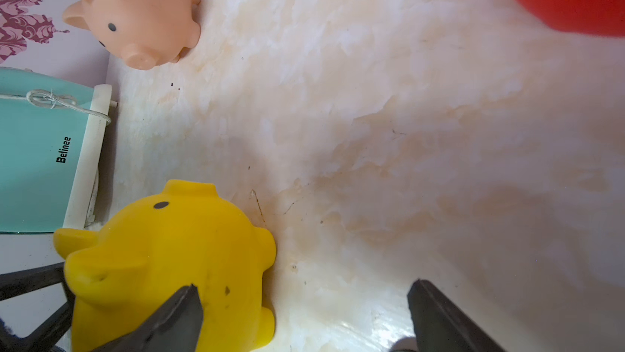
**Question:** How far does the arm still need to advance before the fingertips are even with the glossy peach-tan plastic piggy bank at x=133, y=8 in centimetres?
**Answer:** 21.7 cm

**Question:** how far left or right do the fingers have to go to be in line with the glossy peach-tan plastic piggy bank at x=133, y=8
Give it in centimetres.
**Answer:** Left 17.1 cm

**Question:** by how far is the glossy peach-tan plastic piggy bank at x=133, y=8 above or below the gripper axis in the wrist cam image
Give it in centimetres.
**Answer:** Up 9.8 cm

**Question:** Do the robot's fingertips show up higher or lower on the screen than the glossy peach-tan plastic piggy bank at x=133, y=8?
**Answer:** Lower

